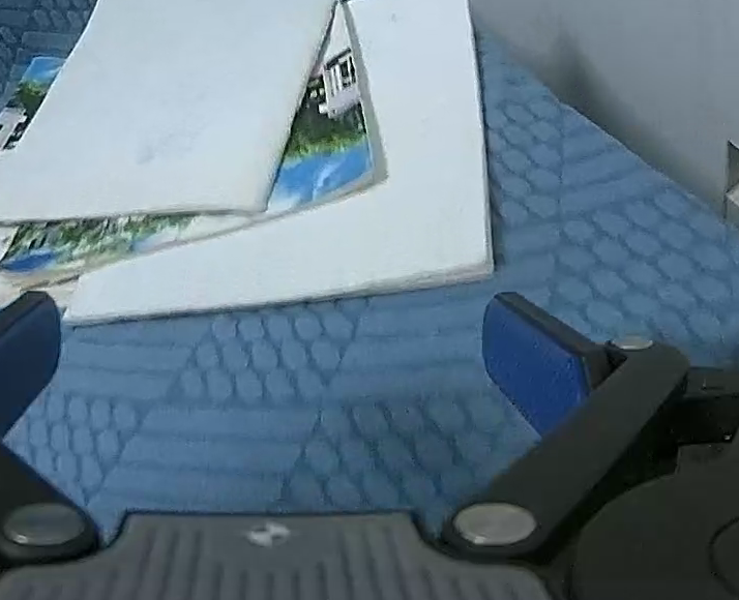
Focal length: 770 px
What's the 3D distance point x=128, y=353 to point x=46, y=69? About 223mm
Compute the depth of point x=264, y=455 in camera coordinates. About 207mm
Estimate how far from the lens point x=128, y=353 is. About 244mm
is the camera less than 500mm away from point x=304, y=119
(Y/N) Y
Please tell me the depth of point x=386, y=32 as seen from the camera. About 302mm
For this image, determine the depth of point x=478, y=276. About 219mm
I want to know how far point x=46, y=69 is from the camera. About 383mm
